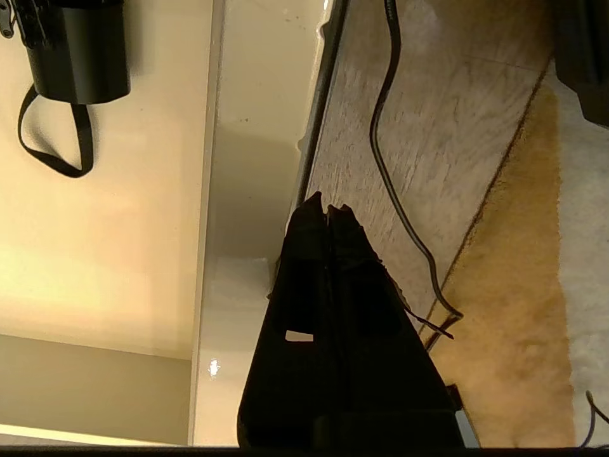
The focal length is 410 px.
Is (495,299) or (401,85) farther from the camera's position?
(495,299)

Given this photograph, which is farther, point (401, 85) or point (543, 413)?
point (543, 413)

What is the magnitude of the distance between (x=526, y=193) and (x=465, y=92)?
0.172 m

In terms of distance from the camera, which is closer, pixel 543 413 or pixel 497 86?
pixel 497 86

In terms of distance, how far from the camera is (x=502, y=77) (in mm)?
487

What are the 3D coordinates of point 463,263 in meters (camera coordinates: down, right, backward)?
(0.054, 0.243, -0.641)

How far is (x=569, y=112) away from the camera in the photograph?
0.505m

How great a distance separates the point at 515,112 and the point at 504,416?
25.92 inches

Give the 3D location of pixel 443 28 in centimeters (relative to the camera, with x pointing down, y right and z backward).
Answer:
(-21.8, 15.2, -46.0)

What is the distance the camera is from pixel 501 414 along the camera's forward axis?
2.817ft

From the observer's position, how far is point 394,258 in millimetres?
642

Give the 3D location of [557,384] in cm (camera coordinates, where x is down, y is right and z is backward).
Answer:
(29.8, 48.1, -79.7)

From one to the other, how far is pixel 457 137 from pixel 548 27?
0.144m

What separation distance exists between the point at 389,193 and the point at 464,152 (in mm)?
108

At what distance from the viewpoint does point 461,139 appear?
0.530 meters

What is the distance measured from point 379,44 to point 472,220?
11.02 inches

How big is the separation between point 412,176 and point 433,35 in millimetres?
174

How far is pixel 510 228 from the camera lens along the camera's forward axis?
599mm

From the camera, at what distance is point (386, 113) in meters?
0.514

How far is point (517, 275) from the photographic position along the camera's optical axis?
64.7 centimetres

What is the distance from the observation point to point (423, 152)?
54.1 cm
